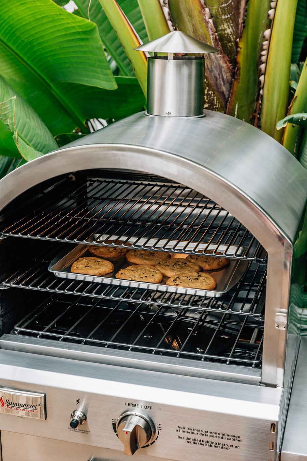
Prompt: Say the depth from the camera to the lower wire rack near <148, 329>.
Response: Approximately 4.8 ft.

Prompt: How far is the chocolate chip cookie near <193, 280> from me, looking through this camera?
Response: Approximately 4.8 ft.

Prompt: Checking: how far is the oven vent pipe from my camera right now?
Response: Approximately 4.5 ft.

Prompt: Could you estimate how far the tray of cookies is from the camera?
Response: Approximately 5.1 ft.

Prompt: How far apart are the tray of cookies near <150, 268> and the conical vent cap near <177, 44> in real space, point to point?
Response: Approximately 1.5 ft.

